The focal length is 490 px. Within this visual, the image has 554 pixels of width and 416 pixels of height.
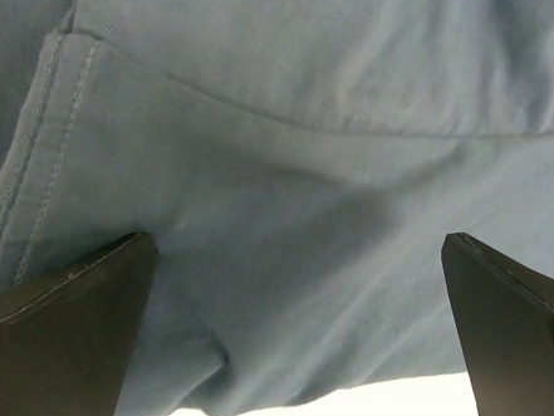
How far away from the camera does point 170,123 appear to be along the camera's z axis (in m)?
0.133

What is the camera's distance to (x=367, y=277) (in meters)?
0.177

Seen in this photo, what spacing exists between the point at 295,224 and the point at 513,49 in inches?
3.96

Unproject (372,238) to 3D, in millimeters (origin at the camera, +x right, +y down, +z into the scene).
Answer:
(33, 10, 168)

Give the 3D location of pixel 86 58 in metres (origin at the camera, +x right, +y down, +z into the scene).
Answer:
(-0.046, -0.036, 0.120)

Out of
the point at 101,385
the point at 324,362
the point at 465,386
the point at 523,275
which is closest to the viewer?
the point at 523,275

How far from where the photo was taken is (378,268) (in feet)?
0.585

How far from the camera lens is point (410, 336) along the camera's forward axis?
200mm

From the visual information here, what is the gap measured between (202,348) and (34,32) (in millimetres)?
103

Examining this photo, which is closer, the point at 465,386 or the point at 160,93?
the point at 160,93

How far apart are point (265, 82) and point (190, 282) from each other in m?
0.065

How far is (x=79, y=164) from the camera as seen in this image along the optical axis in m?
0.126

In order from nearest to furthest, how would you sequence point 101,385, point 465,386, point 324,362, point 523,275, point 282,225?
point 523,275, point 101,385, point 282,225, point 324,362, point 465,386

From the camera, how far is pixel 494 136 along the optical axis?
17.7cm

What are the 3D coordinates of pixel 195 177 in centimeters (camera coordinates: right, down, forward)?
(-2.4, -0.9, 14.2)

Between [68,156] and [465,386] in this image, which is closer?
[68,156]

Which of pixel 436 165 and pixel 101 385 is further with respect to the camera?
pixel 436 165

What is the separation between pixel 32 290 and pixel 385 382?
0.504 feet

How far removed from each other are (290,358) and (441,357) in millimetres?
79

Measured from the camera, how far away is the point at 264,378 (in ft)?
0.573

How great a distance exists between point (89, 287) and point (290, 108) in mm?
73

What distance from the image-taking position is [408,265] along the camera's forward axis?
0.187 meters

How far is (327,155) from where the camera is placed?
15.5cm
